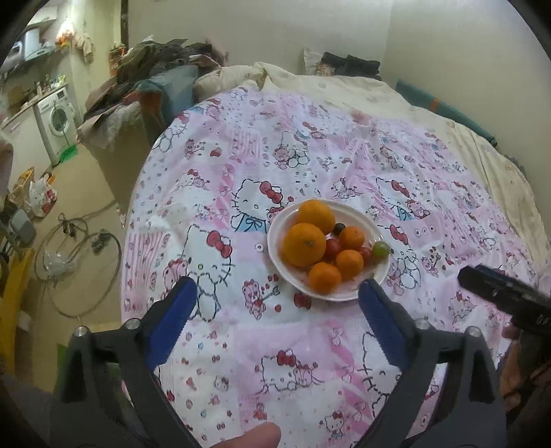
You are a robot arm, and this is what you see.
Input: please estimate depth for the green tomato at pixel x=381, y=249
Answer in metres. Tell me briefly.
Output: Maybe 0.297m.
Input: Measure the white plate at pixel x=274, y=253 to the patterned cloth at pixel x=344, y=165, straight line. Answer in metres. Tell me briefly.
Output: Close to 0.306m.
Input: Please tell me the depth of the patterned cloth at pixel x=344, y=165 as seen from the camera. Answer in metres. Tell me briefly.
Output: Somewhere near 0.484m.
Input: Estimate the camera's range to point x=106, y=131. Answer in metres. Tell me briefly.
Output: Estimated at 0.495m.
Input: What's the z-distance of point x=397, y=318 from the camera? Answer in metres. Tell me briefly.
Output: 0.069m from the camera.
Input: Which is closer to the camera if you compare the cream quilt at pixel x=344, y=85 and the white plate at pixel x=274, y=253? Tell me briefly.
Output: It looks like the white plate is nearer.
